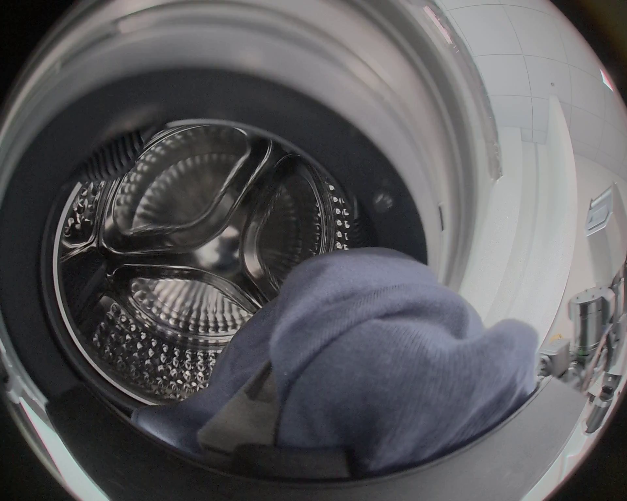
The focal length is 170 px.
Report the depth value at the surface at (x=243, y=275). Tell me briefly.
Around 32.8 cm.

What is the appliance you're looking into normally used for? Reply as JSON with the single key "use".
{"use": "washing clothes and other laundry"}

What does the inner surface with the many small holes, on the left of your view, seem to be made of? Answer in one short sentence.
It seems to be made of shiny metal, probably stainless steel.

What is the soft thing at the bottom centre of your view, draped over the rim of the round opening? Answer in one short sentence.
It is a bundled piece of bluish-purple fabric, perhaps a garment or towel.

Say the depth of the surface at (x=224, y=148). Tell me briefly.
Depth: 26.5 cm.

